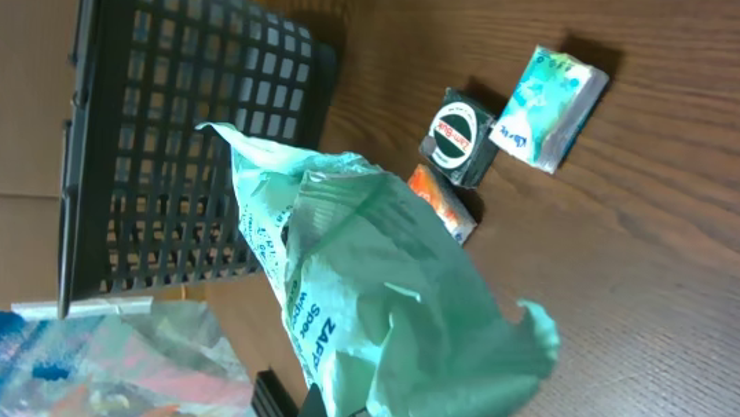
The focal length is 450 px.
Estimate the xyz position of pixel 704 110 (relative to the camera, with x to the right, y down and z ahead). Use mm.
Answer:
(191, -56, 253)

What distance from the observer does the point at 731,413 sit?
0.761 feet

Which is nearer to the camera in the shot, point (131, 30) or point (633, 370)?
point (633, 370)

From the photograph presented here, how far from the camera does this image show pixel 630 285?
0.277m

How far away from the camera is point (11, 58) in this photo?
2.219ft

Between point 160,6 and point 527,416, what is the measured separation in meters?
0.483

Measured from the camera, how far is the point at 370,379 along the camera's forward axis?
0.227 feet

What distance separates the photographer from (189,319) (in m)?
0.978

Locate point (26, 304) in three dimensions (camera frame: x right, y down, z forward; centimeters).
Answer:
(-61.3, 17.2, 78.7)

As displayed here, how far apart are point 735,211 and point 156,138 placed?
0.489 metres

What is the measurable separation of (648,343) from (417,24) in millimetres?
357

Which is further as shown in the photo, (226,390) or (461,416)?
(226,390)

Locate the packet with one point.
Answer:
[376, 291]

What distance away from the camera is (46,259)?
783mm

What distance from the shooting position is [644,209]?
274 millimetres

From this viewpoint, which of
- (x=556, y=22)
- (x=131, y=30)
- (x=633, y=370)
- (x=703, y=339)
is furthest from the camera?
(x=131, y=30)

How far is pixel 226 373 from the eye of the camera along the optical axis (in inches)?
42.13

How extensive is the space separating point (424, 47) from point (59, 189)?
26.55 inches
